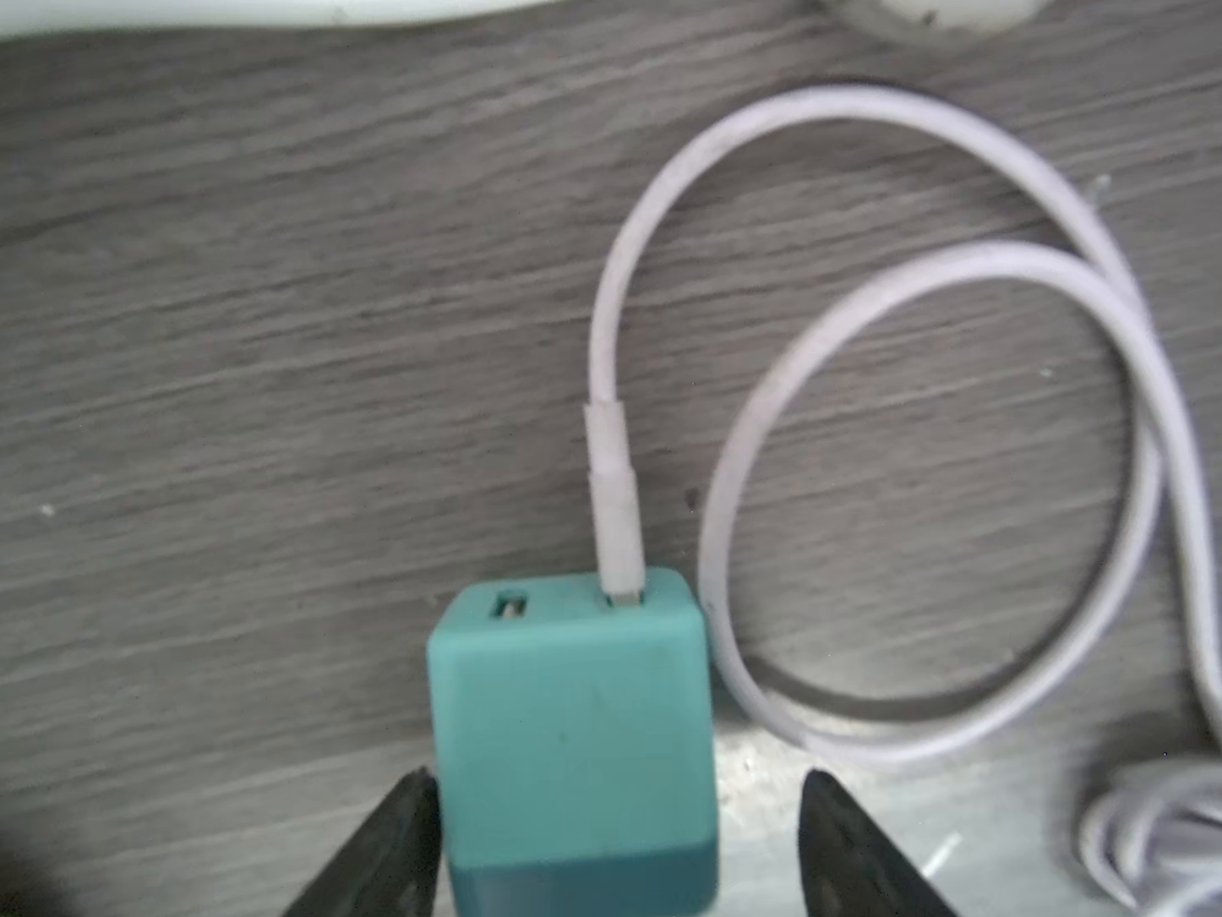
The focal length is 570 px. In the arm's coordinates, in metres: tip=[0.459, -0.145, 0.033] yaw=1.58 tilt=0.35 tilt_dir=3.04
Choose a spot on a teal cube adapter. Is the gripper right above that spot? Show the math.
Teal cube adapter: at (570, 746)
Spot straight below the gripper: (606, 809)
Gap right in the picture ≈ -0.006 m
Gap up in the picture ≈ 0.022 m
Picture right, in the arm's axes = (cos(yaw), sin(yaw)) = (cos(1.58), sin(1.58)) = (-0.009, 1.000)
Picture up, in the arm's axes = (-sin(yaw), cos(yaw)) = (-1.000, -0.009)
Move = gap right * picture right + gap up * picture up = -0.006 * (-0.009, 1.000) + 0.022 * (-1.000, -0.009) = (-0.022, -0.006) m
Goal = tip + move = (0.459, -0.145) + (-0.022, -0.006) = (0.437, -0.151) m
Distance to move = sqrt((-0.022)^2 + (-0.006)^2) = 0.023 m
Lined up (within 0.02 m)? 0.023 >= 0.02, so no
